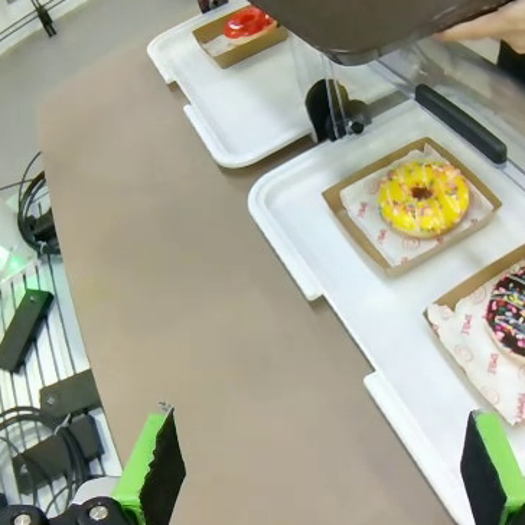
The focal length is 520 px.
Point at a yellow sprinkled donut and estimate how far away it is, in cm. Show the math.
Location: (424, 199)
Endpoints: (380, 199), (469, 199)
Span in pixels = 469 - 380 = 89 px
Actual span ≈ 9.3 cm
Distance from the camera = focal length · actual span / span in pixels = 520 · 9.3 / 89 = 54.3 cm
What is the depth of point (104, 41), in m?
2.722
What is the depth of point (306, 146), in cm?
64.8
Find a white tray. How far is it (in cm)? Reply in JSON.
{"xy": [424, 398], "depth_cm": 43.8}
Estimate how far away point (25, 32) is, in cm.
318.4
